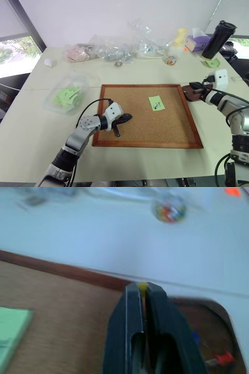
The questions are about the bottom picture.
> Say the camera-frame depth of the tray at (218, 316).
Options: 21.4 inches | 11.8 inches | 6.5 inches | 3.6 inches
6.5 inches
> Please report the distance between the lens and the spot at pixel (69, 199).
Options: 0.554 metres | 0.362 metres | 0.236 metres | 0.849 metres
0.362 metres
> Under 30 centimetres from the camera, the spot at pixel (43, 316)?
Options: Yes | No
Yes
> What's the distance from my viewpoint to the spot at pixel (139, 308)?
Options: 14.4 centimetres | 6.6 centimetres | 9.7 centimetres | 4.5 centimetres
6.6 centimetres
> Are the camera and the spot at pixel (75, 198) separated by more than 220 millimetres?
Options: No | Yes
Yes
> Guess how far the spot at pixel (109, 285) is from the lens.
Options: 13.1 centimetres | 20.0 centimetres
20.0 centimetres
